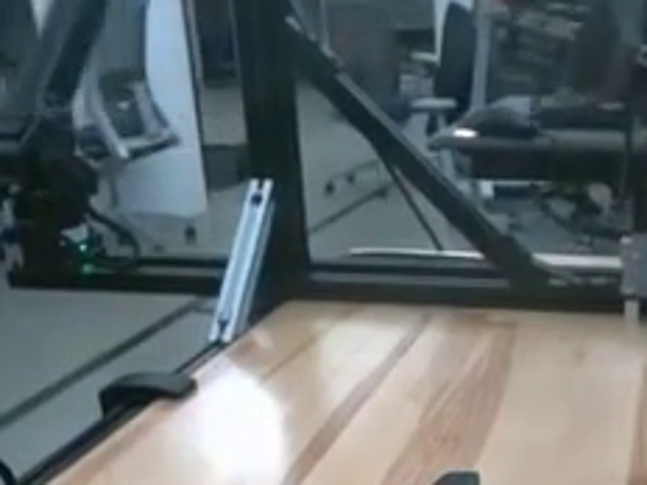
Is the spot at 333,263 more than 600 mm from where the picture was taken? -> yes
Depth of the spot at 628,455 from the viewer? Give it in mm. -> 497 mm
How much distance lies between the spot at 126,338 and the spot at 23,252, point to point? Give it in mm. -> 2511 mm
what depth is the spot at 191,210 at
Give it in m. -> 4.248 m
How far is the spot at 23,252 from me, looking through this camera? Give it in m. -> 0.939 m
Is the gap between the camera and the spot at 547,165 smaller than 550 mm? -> no
